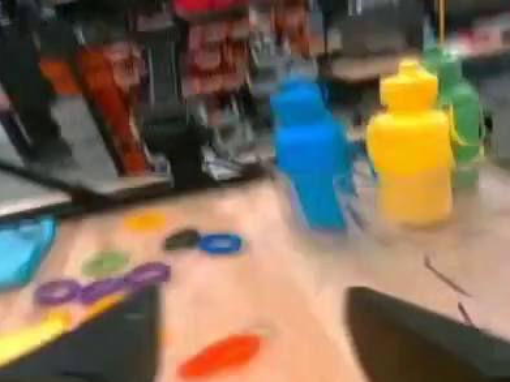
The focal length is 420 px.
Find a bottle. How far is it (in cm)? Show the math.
Pixel: (316, 150)
Edge pixels: (277, 158), (354, 149)
Size in pixels = sqrt((354 - 277)^2 + (158 - 149)^2) = 78 px
Actual size ≈ 9.0 cm
Depth = focal length * actual size / size in pixels = 420 * 9.0 / 78 = 48.5 cm
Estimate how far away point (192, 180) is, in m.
0.762
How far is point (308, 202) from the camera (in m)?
0.511
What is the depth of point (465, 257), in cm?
44.6
